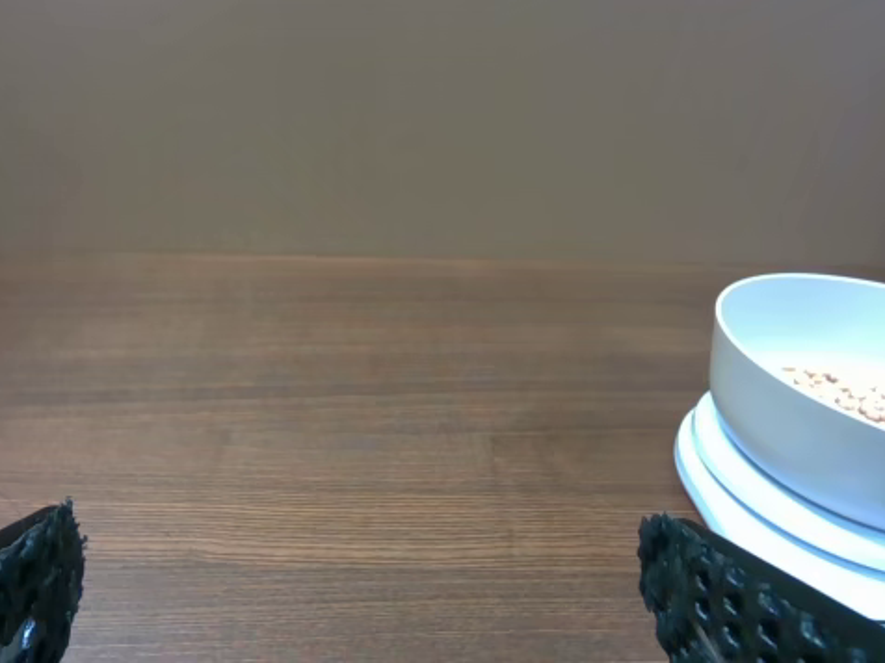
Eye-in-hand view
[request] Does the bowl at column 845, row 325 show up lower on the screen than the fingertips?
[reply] No.
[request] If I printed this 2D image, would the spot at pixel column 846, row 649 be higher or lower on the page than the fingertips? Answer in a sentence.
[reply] The spot at pixel column 846, row 649 is lower in the 2D image.
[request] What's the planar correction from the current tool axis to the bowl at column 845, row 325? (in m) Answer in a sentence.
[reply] To line the gripper up with the bowl at column 845, row 325 in its own frame, it should move 0.281m right and 0.083m down.
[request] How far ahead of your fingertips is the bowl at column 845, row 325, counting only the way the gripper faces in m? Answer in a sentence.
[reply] Measured along the approach axis, the fingertips are short of the bowl at column 845, row 325 by 0.254m.
